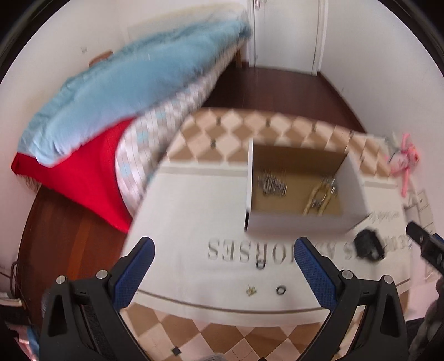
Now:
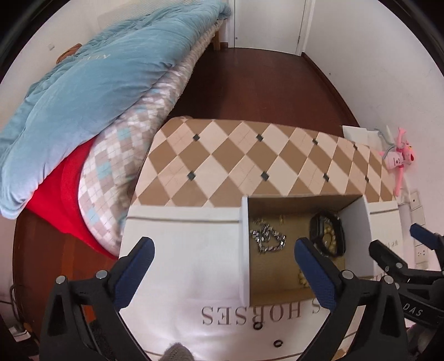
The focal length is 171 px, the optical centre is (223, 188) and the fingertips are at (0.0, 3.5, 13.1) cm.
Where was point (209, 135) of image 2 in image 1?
[229, 118]
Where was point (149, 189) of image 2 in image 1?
[178, 150]
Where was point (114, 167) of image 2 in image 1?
[151, 136]
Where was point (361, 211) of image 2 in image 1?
[349, 168]
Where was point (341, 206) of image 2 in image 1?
[335, 168]
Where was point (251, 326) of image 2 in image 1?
[254, 265]
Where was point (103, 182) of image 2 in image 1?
[141, 145]
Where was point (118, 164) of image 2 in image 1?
[154, 135]
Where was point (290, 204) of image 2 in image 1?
[291, 160]
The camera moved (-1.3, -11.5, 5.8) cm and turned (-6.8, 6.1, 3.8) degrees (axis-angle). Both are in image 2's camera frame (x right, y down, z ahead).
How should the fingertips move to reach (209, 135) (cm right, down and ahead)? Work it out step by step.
Same point in image 1: (229, 118)
Lens distortion: too large to triangulate
Depth: about 31.8 cm
Right of the camera: about -2.7 cm
Down from the camera: about -10.4 cm
Offset = (right, down, depth) - fingertips = (-2.7, -10.4, 31.8) - (0.0, 3.5, 13.1) = (-2.7, -13.9, 18.7) cm
Is that point where the fingertips would close? no
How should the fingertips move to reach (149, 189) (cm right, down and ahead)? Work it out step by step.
Same point in image 1: (178, 150)
Lens distortion: small
Corrected for the turn = (178, 150) rotated by (6.8, -6.1, -3.8) degrees = (153, 130)
Shift in y = 130 - 189 = -59 px
Pixels from centre = 130 - 188 = -58 px
Depth = (focal length * move down - pixels from centre * move ahead) / shift = (171 * (-11.5) - (-58) * 5.8) / (-59) = (-1966.5 - (-336.4)) / (-59) = -1630.1 / (-59) = 27.6 cm
Right of the camera: about -12.9 cm
Down from the camera: about 0.2 cm
Offset = (right, down, depth) - fingertips = (-12.9, 0.2, 27.6) - (0.0, 3.5, 13.1) = (-12.9, -3.3, 14.5) cm
Is that point where the fingertips would close? no
